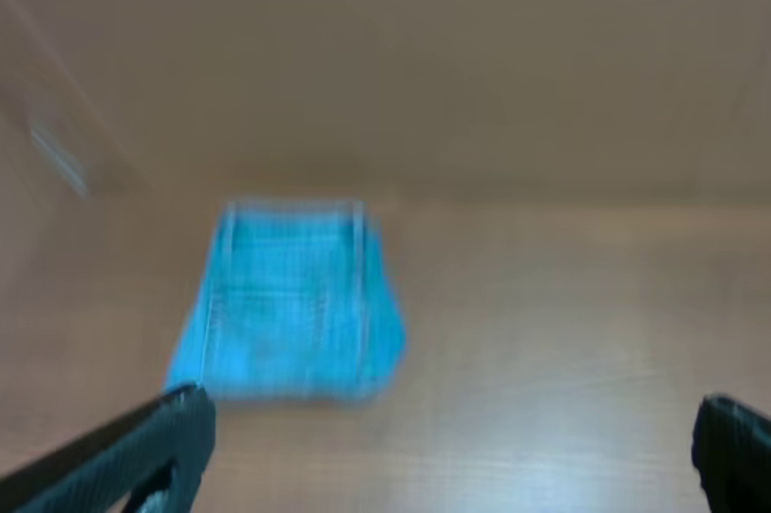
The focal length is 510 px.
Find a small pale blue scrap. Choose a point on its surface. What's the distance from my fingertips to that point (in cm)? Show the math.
Where the fingertips would meet: at (452, 413), depth ≈ 9.5 cm
Small pale blue scrap: at (294, 328), depth ≈ 58.7 cm
Ahead = object depth - fingertip depth = 58.7 - 9.5 = 49.2 cm
Right of the fingertips ≈ -18.8 cm
Down from the fingertips ≈ 7.6 cm
Straight-line distance = √(ahead² + right² + down²) = √(49.2² + (-18.8)² + 7.6²) = 53.2 cm
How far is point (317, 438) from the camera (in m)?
0.556
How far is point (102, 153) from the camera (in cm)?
71.3
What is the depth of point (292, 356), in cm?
56.3
